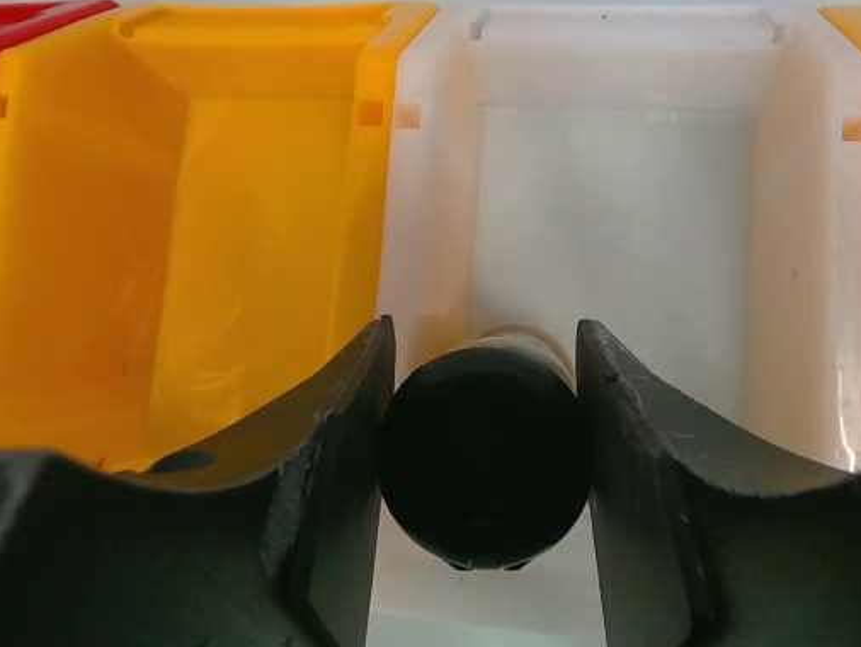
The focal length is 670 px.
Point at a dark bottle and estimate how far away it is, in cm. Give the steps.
Pixel: (484, 445)
Edge pixels: (440, 358), (538, 552)
Apparent size = sqrt((538 - 440)^2 + (552 - 358)^2) = 217 px
Real size: about 3.6 cm
Depth = focal length * real size / apparent size = 670 * 3.6 / 217 = 11.1 cm
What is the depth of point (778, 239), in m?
0.199
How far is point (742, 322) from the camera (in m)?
0.227
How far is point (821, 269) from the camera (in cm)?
16.0
